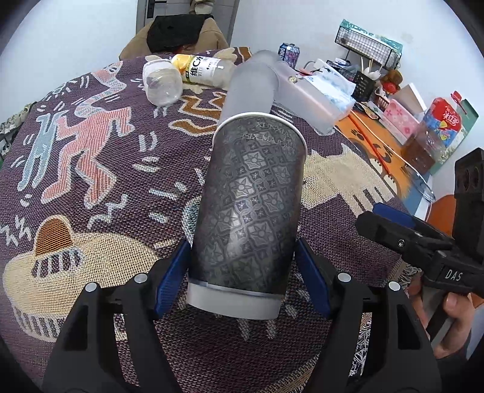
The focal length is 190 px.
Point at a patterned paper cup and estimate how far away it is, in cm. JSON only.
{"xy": [250, 209], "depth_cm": 10.1}
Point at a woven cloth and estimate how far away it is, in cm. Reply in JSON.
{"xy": [91, 187], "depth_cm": 15.5}
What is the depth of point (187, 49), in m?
0.681
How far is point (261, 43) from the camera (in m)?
1.089
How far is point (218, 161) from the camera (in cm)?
12.1
